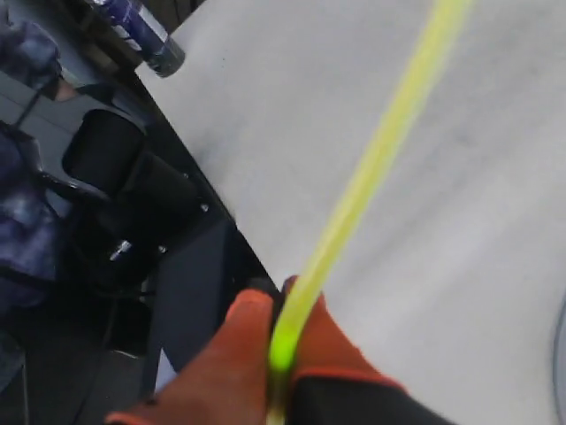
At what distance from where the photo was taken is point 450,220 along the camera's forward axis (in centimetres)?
38.4

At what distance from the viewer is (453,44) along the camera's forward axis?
19.13 inches

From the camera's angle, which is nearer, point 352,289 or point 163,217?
point 352,289

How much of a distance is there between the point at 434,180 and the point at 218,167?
0.29 meters

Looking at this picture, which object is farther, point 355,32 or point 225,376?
point 355,32

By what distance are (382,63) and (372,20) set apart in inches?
3.44

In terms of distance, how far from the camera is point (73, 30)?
1710 mm

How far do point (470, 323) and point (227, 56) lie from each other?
1.862 feet

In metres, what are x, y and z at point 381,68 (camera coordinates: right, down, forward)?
(0.120, -0.150, 0.525)

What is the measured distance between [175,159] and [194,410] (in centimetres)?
59.1

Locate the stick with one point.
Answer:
(371,167)

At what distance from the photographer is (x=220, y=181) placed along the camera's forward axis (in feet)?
1.88

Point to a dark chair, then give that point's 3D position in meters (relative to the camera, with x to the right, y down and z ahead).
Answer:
(116, 185), at (-0.171, -0.009, 0.454)

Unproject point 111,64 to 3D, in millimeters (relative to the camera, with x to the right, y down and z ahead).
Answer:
(-698, -534, 1807)

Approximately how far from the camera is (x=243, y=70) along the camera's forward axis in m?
0.68

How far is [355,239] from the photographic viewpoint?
1.386 ft

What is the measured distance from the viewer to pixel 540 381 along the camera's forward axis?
29.4 centimetres

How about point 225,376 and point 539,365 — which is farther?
point 539,365

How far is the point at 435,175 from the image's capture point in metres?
0.41
